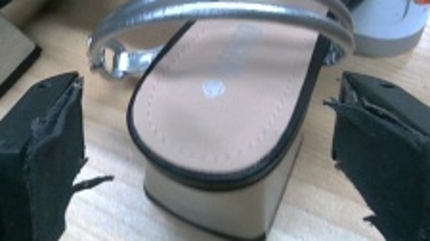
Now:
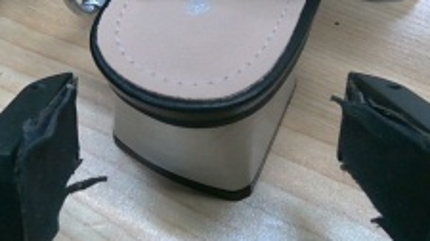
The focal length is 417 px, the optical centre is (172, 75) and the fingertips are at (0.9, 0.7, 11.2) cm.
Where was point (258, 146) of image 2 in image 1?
[271, 198]
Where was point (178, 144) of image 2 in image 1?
[202, 203]
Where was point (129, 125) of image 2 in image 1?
[159, 183]
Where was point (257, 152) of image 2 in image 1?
[270, 203]
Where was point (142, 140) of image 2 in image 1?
[171, 196]
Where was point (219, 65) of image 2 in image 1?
[233, 140]
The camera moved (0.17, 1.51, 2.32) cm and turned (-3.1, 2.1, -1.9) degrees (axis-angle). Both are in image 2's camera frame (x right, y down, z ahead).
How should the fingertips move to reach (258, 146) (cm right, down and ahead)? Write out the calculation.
Match in image 1: (271, 198)
Lens distortion: small
Without the rotation = (271, 198) rotated by (3.1, -2.1, 1.9) degrees = (250, 176)
Shift in y = 176 - 146 = 30 px
Pixels from centre = 176 - 75 = 101 px
Depth = (focal length * move down - pixels from centre * move ahead) / shift = (417 * 1.51 - 101 * 2.32) / 30 = (629.67 - 234.32) / 30 = 395.35 / 30 = 13.2 cm
Right of the camera = (x - centre x) * depth / focal length = (258 - 172) * 13.2 / 417 = 2.7 cm
Down from the camera = (y - centre y) * depth / focal length = (146 - 75) * 13.2 / 417 = 2.2 cm
From the fingertips = (right, down, depth) - fingertips = (2.7, 2.2, 13.2) - (0.9, 0.7, 11.2) = (1.8, 1.5, 2.0) cm
Is that point where the fingertips would close? no
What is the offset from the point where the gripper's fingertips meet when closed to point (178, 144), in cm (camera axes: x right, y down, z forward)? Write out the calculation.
Match in image 1: (202, 203)
Lens distortion: small
Without the rotation = (202, 203) rotated by (3.1, -2.1, 1.9) degrees = (183, 179)
Shift in y = 179 - 144 = 35 px
Pixels from centre = 179 - 75 = 104 px
Depth = (focal length * move down - pixels from centre * move ahead) / shift = (417 * 1.51 - 104 * 2.32) / 35 = (629.67 - 241.28) / 35 = 388.39 / 35 = 11.1 cm
Right of the camera = (x - centre x) * depth / focal length = (178 - 172) * 11.1 / 417 = 0.2 cm
Down from the camera = (y - centre y) * depth / focal length = (144 - 75) * 11.1 / 417 = 1.8 cm
From the fingertips = (right, down, depth) - fingertips = (0.2, 1.8, 11.1) - (0.9, 0.7, 11.2) = (-0.7, 1.1, -0.1) cm
Is that point where the fingertips would close? maybe
